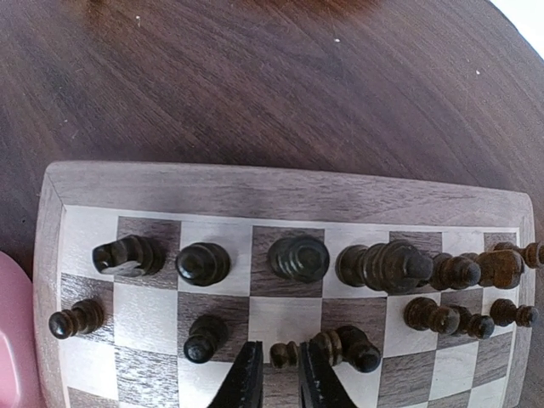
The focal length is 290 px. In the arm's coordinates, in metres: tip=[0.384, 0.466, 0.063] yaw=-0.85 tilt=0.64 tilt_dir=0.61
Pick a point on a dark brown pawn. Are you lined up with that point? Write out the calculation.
Dark brown pawn: pixel (423, 314)
Spot straight below the gripper: (277, 344)
Offset right in the image ≈ 0.063 m
Offset up in the image ≈ 0.008 m
Image right, in the arm's axes = (cos(yaw), sin(yaw)) = (cos(-0.85), sin(-0.85)) = (0.660, -0.751)
Image up, in the arm's axes = (-sin(yaw), cos(yaw)) = (0.751, 0.660)
Move = offset right × image right + offset up × image up = 0.063 × (0.660, -0.751) + 0.008 × (0.751, 0.660) = (0.048, -0.042) m
Goal = tip + move = (0.384, 0.466) + (0.048, -0.042) = (0.432, 0.424) m
Distance to move = √(0.048² + (-0.042)²) = 0.064 m
Lined up (within 0.02 m)? 0.064 ≥ 0.02, so no
